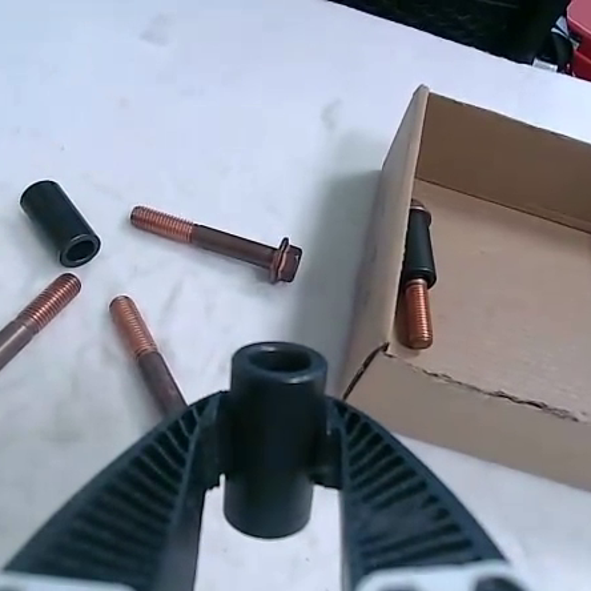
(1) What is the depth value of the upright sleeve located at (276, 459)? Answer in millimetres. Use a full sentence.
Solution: The camera sees the upright sleeve located at (276, 459) at a depth of 121 mm.
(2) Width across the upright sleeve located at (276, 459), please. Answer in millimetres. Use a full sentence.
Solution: The upright sleeve located at (276, 459) has a width of 19 mm.
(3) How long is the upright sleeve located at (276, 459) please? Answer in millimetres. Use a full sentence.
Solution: The true length of the upright sleeve located at (276, 459), not its pixel size, is 42 mm.
